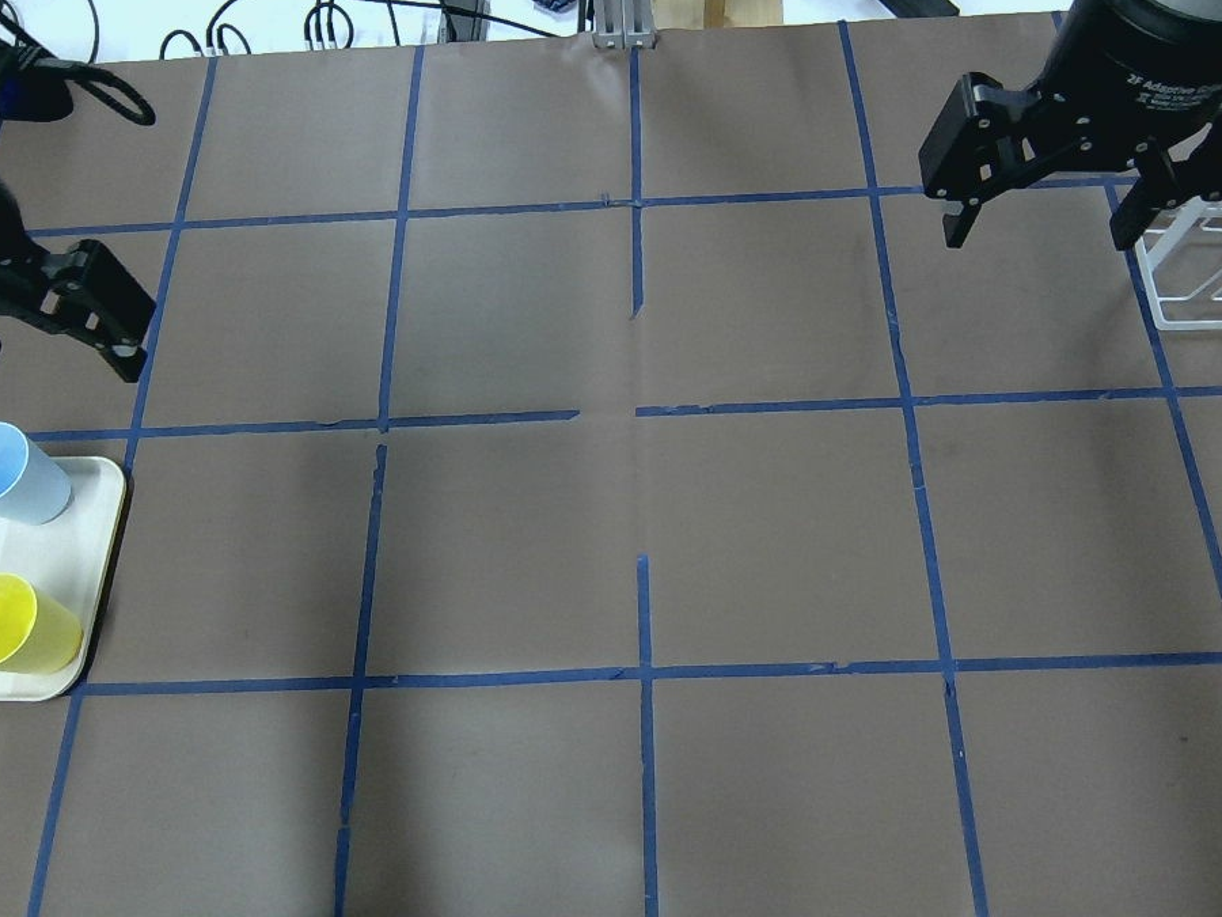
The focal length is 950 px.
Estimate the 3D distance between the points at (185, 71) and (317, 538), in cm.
61.0
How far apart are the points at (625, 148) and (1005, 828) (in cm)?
72.6
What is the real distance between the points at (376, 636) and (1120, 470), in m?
0.663
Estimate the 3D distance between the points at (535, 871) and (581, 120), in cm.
74.1
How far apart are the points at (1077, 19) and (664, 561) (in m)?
0.538
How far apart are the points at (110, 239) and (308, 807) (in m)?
0.628
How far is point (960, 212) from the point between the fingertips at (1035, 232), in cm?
5.7
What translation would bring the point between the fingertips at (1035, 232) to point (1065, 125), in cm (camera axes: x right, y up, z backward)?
-2.6, 3.1, 9.0
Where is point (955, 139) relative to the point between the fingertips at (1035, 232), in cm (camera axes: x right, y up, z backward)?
-7.2, 2.8, 7.8
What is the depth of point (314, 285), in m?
0.961
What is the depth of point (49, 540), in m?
0.863
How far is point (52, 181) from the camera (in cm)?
104.0
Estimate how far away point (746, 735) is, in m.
0.761
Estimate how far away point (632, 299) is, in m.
0.935
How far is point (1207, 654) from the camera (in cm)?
76.9
